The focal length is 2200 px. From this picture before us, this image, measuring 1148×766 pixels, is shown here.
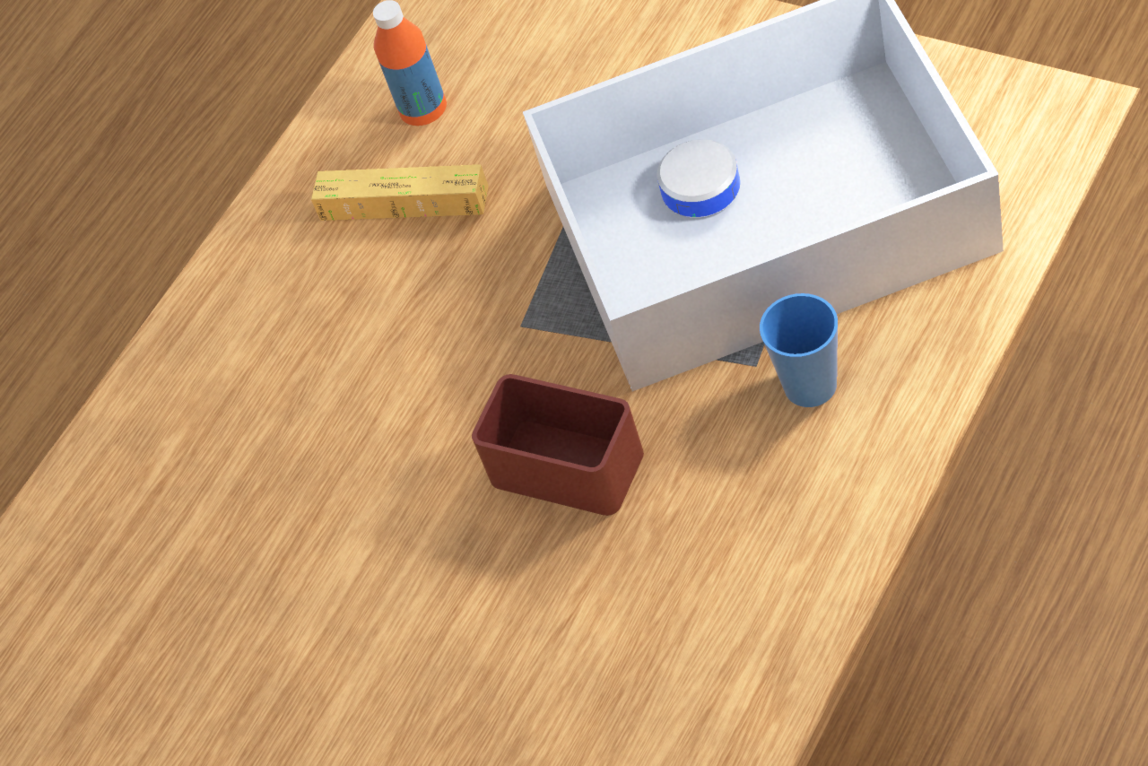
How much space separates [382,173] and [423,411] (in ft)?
0.99

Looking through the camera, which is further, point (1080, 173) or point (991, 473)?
point (991, 473)

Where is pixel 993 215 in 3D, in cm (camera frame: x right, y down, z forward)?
(41.3, -16.5, 216.3)

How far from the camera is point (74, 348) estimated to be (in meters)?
3.31

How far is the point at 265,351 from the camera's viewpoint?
2329mm

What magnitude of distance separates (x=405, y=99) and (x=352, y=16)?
47.71 inches

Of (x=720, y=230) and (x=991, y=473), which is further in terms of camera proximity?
(x=991, y=473)

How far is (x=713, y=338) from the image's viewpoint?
7.144 ft

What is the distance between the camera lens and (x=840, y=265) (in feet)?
7.06

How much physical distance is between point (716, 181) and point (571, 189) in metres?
0.17

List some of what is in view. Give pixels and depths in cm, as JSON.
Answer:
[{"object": "bottle", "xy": [407, 66], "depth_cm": 239.8}, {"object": "can", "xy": [699, 178], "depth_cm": 229.6}]

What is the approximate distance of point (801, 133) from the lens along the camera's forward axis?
2351 mm

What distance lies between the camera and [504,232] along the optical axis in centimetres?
235.8

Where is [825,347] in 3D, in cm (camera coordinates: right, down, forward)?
(23.7, -3.3, 206.5)

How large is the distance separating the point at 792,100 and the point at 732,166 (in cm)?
13.5

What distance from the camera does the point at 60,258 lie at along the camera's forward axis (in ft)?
11.22

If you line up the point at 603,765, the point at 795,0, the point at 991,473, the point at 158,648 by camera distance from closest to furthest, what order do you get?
the point at 603,765 → the point at 158,648 → the point at 991,473 → the point at 795,0

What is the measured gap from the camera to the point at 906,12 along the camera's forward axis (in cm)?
336.5
